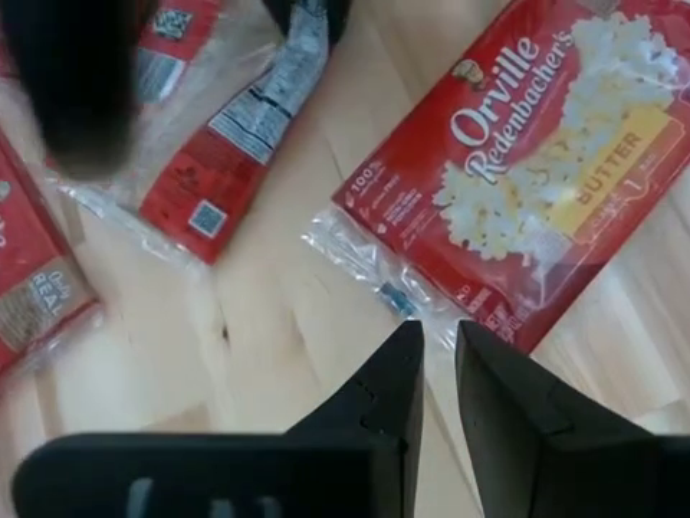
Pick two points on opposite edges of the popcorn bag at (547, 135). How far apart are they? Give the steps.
Actual span ~ 10.0 cm
Opposite edges: (459, 60), (643, 217)
Span in the image = sqrt((643 - 459)**2 + (217 - 60)**2) = 242 px
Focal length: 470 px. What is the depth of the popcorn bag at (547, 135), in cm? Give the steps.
Depth = focal length * actual span / span in the image = 470 * 10.0 / 242 = 19.4 cm
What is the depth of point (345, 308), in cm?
20.6
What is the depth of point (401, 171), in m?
0.196
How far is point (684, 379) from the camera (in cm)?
17.5
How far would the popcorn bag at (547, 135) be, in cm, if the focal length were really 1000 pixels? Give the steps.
Depth = focal length * actual span / span in the image = 1000 * 10.0 / 242 = 41.3 cm
